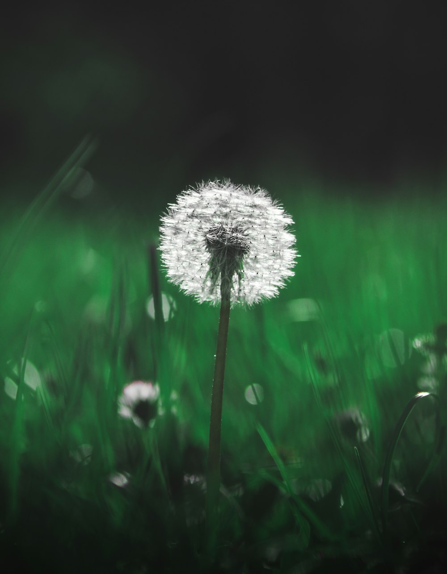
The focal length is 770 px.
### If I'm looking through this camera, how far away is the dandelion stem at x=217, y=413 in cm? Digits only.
24.9

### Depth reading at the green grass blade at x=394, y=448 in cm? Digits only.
25.7

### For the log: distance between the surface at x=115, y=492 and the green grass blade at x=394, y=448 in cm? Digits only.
10.6

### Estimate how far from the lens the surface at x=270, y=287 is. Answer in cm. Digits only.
29.1

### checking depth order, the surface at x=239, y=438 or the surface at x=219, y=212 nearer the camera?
surface at x=219, y=212

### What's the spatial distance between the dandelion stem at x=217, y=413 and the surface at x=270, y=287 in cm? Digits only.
6.2

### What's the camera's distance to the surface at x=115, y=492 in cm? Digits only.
29.2

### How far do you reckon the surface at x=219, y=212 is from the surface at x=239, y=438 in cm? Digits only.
10.9

